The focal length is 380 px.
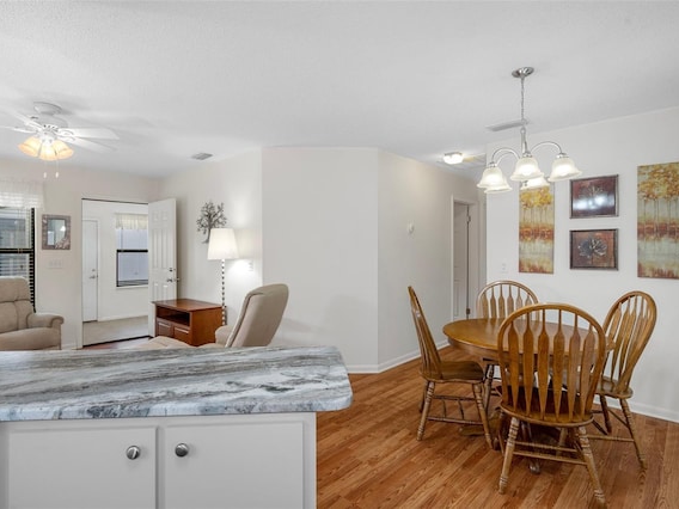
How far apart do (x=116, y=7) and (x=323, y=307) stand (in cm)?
292

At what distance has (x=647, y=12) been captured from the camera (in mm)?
1774

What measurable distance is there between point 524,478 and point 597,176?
96.3 inches

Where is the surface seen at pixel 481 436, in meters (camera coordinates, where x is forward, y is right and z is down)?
(2.60, 0.97, 1.24)

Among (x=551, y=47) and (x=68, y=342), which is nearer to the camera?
(x=551, y=47)

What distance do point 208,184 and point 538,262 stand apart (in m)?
3.78

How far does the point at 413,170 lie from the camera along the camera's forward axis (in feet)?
14.7

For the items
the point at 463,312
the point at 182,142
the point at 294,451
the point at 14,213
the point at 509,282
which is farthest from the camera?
the point at 463,312

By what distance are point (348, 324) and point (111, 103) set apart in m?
2.81

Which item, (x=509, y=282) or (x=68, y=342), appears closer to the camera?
(x=509, y=282)

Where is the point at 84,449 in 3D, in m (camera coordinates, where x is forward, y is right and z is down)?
(0.94, -0.63, 0.48)

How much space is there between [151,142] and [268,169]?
1174mm

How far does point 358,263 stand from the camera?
3967mm

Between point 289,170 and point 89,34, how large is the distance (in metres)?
2.18

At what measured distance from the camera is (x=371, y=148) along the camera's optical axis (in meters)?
3.95

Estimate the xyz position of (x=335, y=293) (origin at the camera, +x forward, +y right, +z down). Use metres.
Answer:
(3.97, -0.04, 0.40)

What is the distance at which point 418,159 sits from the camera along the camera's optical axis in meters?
4.46

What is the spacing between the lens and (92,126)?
10.8 ft

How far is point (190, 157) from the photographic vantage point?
14.5 ft

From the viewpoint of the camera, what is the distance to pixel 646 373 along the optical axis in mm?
2970

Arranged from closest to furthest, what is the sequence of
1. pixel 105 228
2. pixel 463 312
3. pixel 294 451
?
1. pixel 294 451
2. pixel 463 312
3. pixel 105 228

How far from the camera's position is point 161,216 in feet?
17.2
